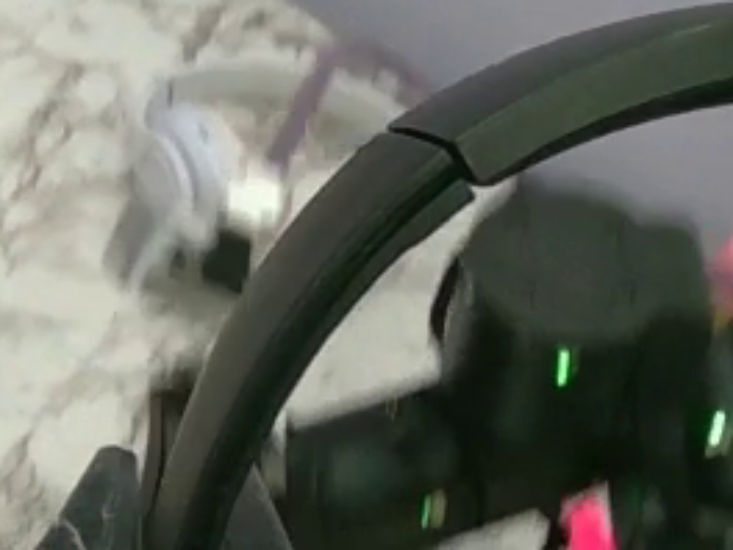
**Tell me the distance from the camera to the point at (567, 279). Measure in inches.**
13.5

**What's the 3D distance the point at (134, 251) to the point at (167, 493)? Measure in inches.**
24.6

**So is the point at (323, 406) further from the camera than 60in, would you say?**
no

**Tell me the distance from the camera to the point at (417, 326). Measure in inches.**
29.7

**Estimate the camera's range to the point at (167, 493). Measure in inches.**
4.0

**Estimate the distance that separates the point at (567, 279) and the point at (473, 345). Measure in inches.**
1.3

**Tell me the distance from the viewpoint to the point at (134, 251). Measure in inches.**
28.1

